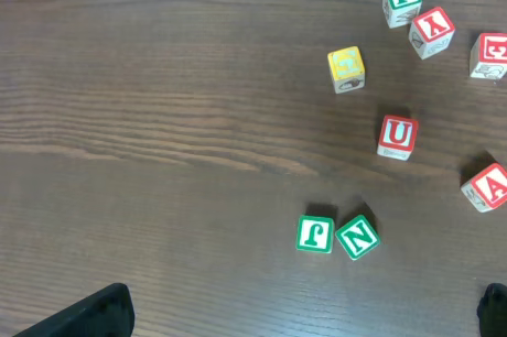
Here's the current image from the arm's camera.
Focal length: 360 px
**If the camera wanted to lean toward the yellow block @ (345, 58), which way would it lean, left or right?**
Right.

**Taking the green-edged block @ (357, 237) as zero, is the gripper's sideways error toward the camera's right or left?**
Left.

